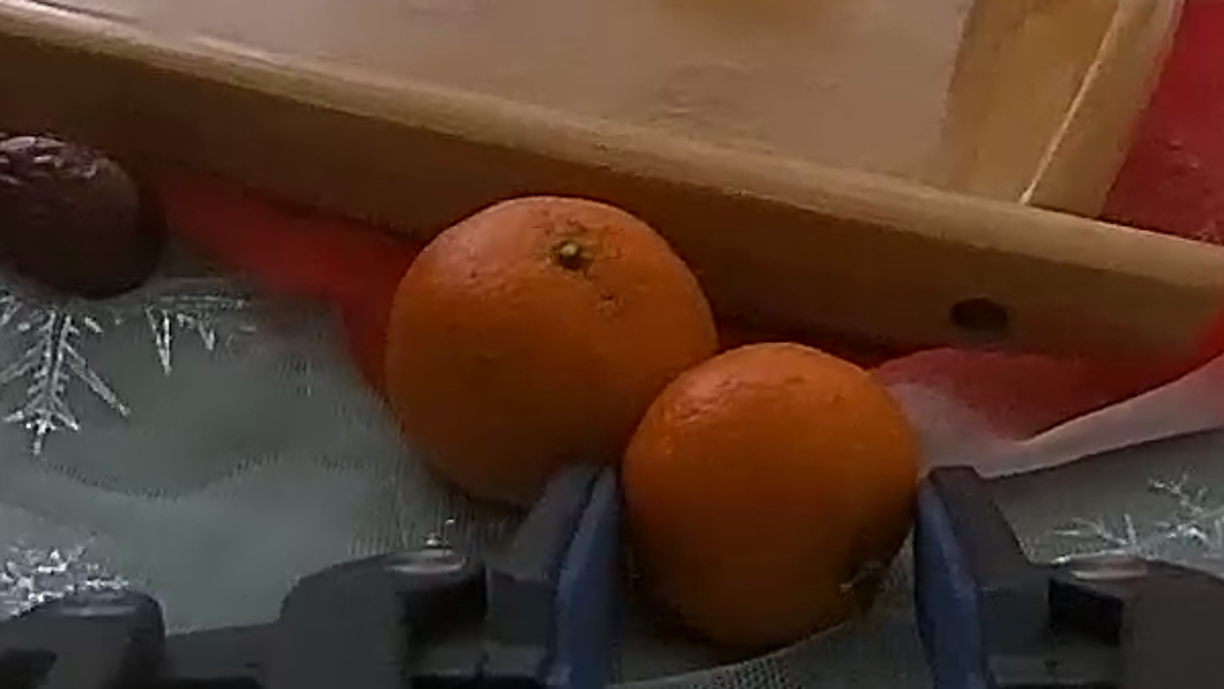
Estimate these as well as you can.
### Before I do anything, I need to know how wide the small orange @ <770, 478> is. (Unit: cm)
2.7 centimeters

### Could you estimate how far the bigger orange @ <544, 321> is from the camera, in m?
0.172 meters

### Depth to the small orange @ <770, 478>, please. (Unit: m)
0.139 meters

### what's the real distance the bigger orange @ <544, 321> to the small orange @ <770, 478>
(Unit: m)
0.043 meters

